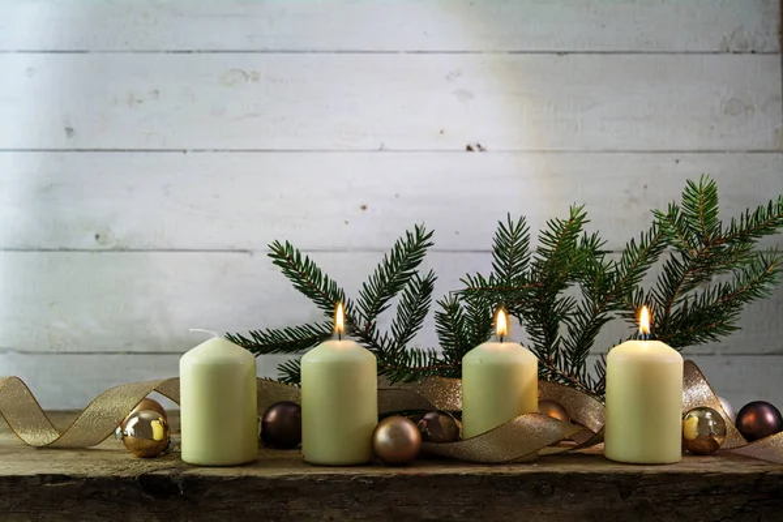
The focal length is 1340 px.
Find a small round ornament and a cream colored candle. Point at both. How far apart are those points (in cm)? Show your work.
Small round ornament: at (145, 433), depth ≈ 106.9 cm
Cream colored candle: at (338, 401), depth ≈ 104.3 cm
Offset across the image ≈ 15.7 cm
Depth offset = 106.9 − 104.3 = 2.6 cm
Straight-line distance = √(offset across the image² + depth offset²) = √(15.7² + 2.6²) = 15.9 cm
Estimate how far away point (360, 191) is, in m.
1.544
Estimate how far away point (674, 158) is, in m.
1.546
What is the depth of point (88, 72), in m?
1.546
